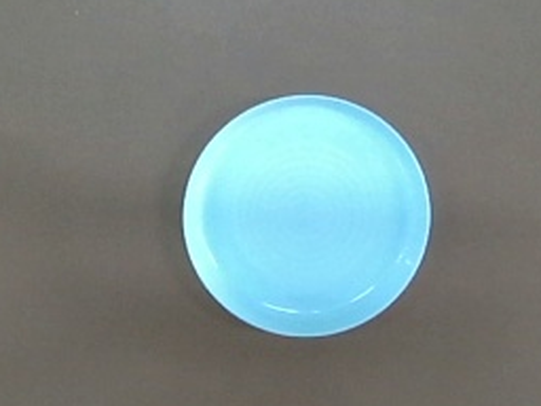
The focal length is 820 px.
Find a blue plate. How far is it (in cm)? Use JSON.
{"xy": [307, 216], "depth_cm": 62.0}
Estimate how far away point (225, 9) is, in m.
0.599
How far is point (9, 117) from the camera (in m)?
0.611
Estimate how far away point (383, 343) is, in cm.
64.6
